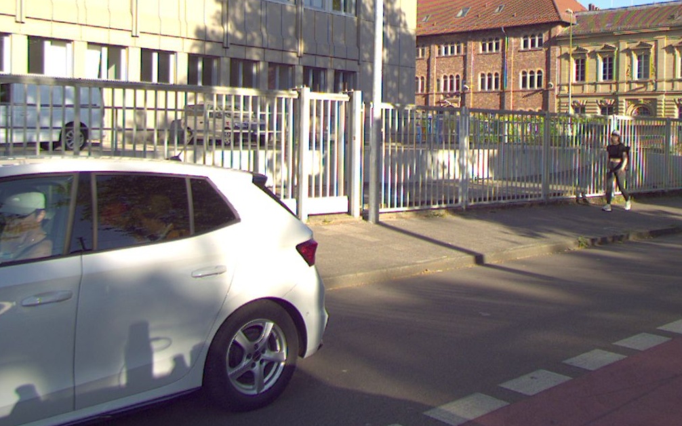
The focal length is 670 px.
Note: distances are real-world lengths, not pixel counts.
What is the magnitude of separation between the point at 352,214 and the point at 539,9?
2191 inches

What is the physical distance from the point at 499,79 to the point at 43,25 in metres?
46.8

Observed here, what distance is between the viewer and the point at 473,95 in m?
65.7

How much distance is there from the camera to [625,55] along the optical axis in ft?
180

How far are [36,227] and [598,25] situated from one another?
60.7 m

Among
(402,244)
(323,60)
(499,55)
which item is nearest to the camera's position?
(402,244)

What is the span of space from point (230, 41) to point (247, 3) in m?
2.18

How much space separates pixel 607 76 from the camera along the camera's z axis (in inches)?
2225

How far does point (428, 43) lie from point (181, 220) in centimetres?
6803

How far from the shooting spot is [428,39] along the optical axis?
69077mm

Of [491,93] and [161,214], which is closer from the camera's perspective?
[161,214]

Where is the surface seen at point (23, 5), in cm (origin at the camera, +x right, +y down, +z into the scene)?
(-1196, -752, 2479)

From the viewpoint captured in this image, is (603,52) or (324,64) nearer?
(324,64)

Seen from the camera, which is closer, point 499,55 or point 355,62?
point 355,62

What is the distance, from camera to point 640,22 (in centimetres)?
5386

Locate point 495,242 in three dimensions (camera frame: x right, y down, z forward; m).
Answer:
(2.17, 0.39, 9.54)

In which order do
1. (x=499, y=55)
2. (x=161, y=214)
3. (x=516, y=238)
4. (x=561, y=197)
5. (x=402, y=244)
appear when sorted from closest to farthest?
(x=161, y=214) < (x=402, y=244) < (x=516, y=238) < (x=561, y=197) < (x=499, y=55)

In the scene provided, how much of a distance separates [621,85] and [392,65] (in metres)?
25.8

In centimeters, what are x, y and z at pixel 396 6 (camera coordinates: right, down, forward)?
(340, -1207, 3987)

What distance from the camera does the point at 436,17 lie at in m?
69.1

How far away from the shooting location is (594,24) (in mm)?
57045

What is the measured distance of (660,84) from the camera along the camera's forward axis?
2094 inches

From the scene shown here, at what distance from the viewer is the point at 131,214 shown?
4.13 meters
